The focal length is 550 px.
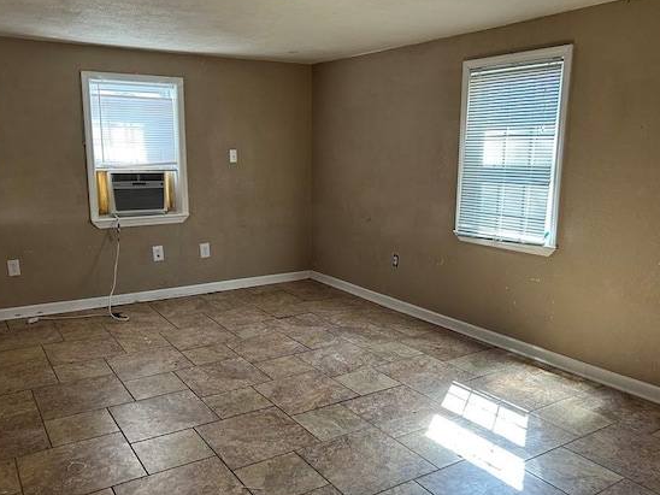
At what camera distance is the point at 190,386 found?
3176 mm

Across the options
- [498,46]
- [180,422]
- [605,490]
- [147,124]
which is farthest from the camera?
[147,124]

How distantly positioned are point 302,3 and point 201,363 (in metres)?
2.22

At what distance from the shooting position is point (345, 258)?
5.30 m

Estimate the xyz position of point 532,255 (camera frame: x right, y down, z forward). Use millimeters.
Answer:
(1293, 54, 3572)

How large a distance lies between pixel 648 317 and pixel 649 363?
25 centimetres

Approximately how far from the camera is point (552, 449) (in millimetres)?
2569

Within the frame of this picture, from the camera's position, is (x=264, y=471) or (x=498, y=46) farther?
(x=498, y=46)

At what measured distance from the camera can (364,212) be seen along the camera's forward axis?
4986mm

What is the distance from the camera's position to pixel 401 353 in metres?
3.73

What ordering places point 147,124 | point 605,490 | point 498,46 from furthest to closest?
point 147,124 > point 498,46 > point 605,490

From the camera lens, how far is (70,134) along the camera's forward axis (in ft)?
14.2

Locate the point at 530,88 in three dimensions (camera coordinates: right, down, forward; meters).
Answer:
(1.23, -0.98, 3.45)

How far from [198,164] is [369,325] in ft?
6.93

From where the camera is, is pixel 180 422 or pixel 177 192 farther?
pixel 177 192

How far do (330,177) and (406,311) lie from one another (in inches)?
61.1

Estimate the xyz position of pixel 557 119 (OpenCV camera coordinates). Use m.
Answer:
(1.34, -0.75, 3.33)

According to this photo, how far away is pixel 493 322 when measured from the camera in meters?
3.90

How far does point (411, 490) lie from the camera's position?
2238 millimetres

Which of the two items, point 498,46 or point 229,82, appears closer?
point 498,46

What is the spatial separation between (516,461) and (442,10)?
2.41 m

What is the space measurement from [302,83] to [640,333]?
3.69 meters

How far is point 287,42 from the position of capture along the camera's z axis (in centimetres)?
418
